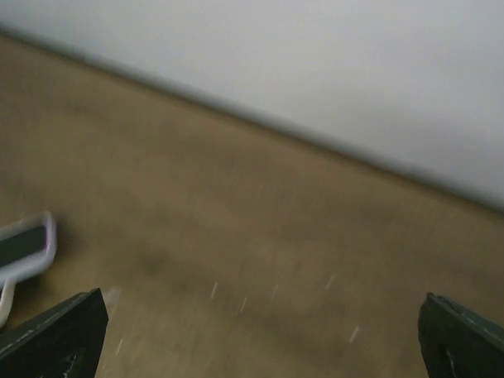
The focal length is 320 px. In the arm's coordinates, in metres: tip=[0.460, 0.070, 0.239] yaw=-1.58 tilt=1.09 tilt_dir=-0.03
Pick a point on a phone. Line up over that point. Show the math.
Phone: at (28, 241)
Where the gripper would land: below the image
Error right in the image ≈ -0.245 m
Error up in the image ≈ 0.136 m
Image right, in the arm's axes = (cos(yaw), sin(yaw)) = (cos(-1.58), sin(-1.58)) = (-0.009, -1.000)
Image up, in the arm's axes = (-sin(yaw), cos(yaw)) = (1.000, -0.009)
Move = error right × image right + error up × image up = -0.245 × (-0.009, -1.000) + 0.136 × (1.000, -0.009) = (0.138, 0.244) m
Goal = tip + move = (0.460, 0.070) + (0.138, 0.244) = (0.598, 0.314) m
Distance to move = √(0.138² + 0.244²) = 0.280 m
Lined up before the move (within 0.02 m)? 0.280 ≥ 0.02, so no
